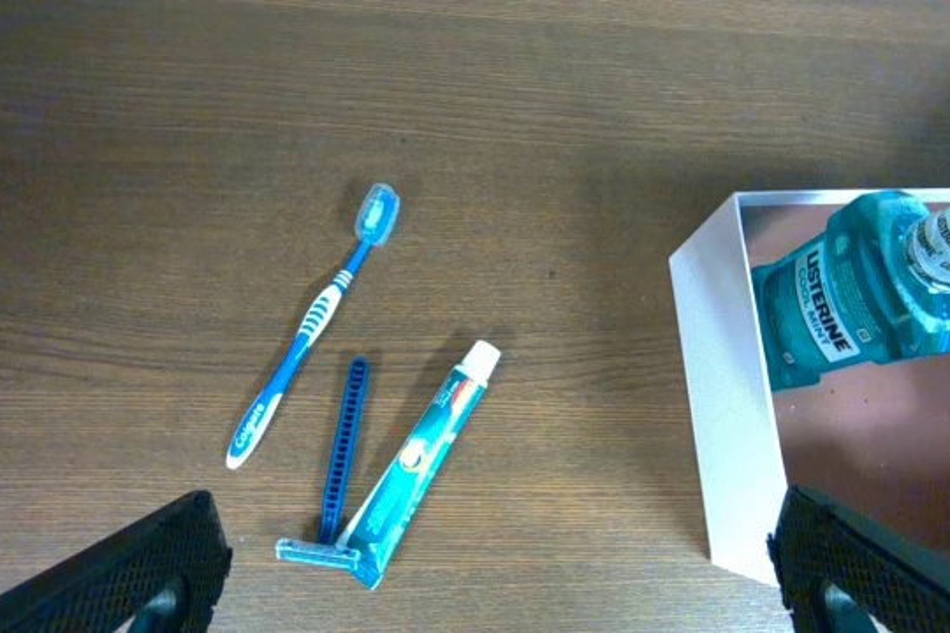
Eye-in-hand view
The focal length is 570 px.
Q1. Is it a move to the right to line the TCP up with the toothpaste tube?
A1. No

Q2. In a straight line, how far is the mouthwash bottle from the fingertips? No need to be exact. Don't use digits.
A2. Two hundred twenty-two millimetres

Q3. What is the fingertip distance to the toothbrush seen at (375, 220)? No need to be exact. Don't use digits.
A3. Two hundred seventy-nine millimetres

Q4. Along the gripper's pointing direction, how far is the fingertip plane from the toothpaste tube? No need to be exact. Don't use digits.
A4. One hundred fifty-two millimetres

